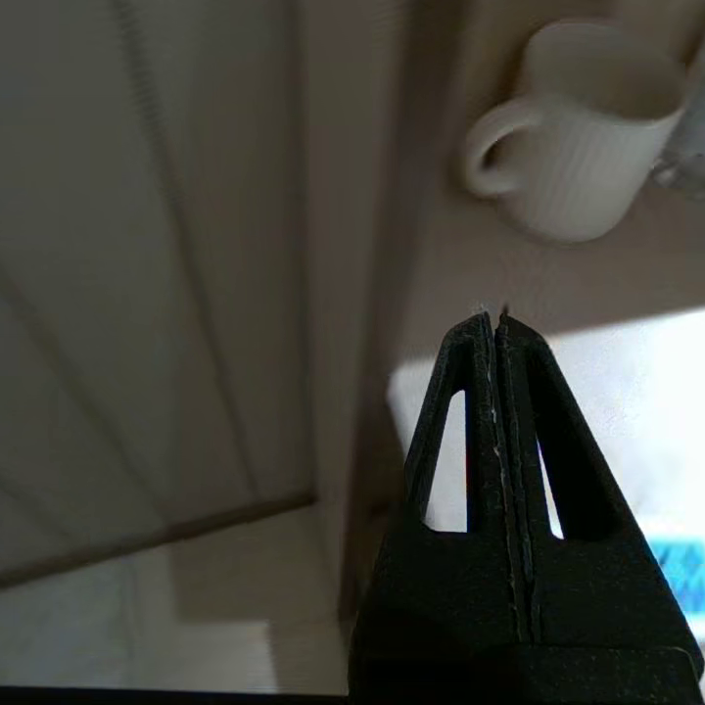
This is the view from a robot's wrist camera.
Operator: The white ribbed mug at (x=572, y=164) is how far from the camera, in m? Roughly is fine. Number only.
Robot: 0.35
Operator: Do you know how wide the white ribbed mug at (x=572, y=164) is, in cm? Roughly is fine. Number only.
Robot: 9
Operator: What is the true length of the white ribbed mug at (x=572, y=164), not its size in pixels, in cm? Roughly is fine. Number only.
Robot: 13
